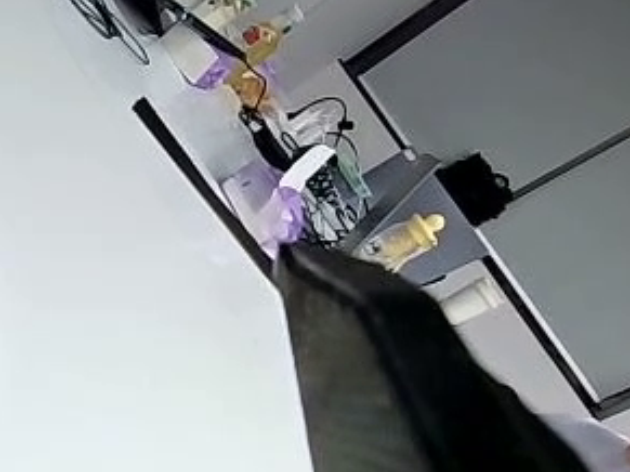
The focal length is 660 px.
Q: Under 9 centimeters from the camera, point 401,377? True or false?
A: true
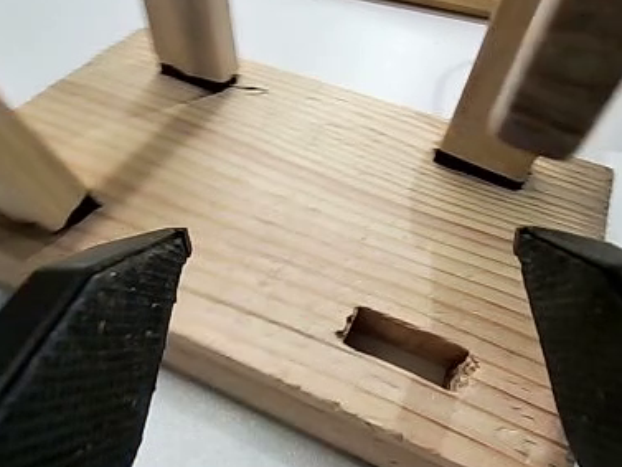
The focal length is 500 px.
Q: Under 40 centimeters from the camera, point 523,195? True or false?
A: true
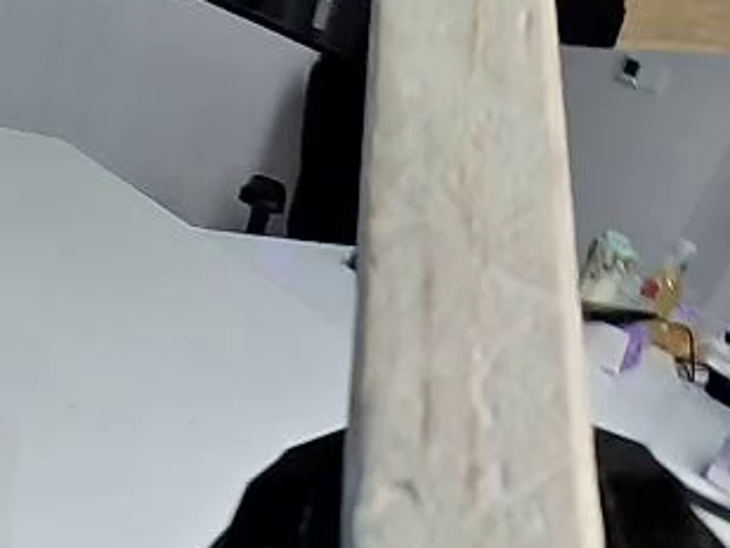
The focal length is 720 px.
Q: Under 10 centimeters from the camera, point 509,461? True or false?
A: true
